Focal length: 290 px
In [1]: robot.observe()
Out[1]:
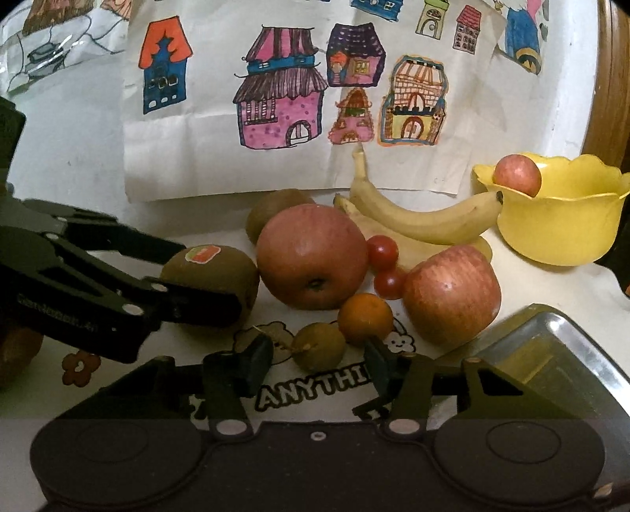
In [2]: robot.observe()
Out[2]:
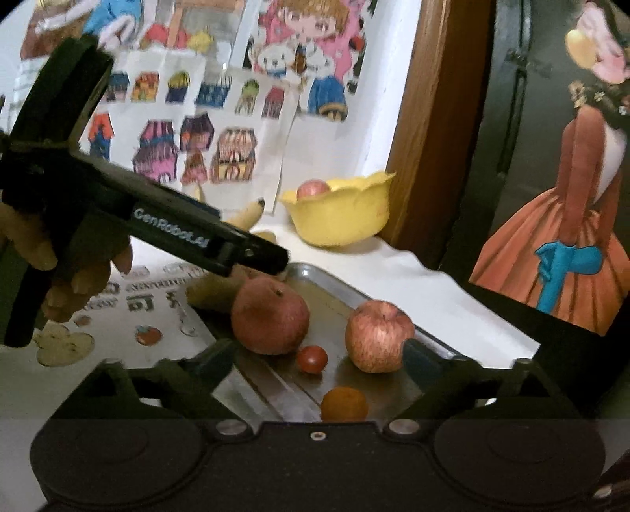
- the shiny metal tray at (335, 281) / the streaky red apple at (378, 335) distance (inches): 6
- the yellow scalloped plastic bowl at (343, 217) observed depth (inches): 18
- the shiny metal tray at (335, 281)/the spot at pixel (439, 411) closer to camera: spot at pixel (439, 411)
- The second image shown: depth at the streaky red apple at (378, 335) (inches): 9
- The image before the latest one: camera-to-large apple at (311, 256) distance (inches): 6
